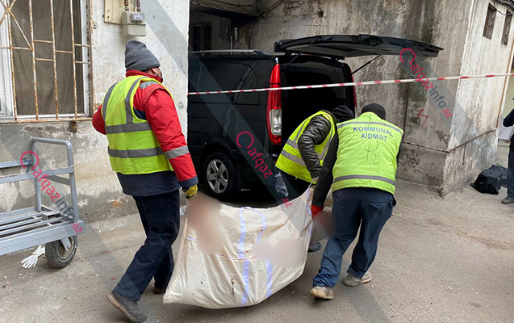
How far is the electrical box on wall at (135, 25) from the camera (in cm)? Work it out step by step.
Edges: (133, 11), (133, 36)
Physical size ≈ 24.2 cm
Size in pixels = 36 - 11 = 25 px
Focal length ≈ 410 px
Depth = focal length × physical size / size in pixels = 410 × 24.2 / 25 = 396.9 cm
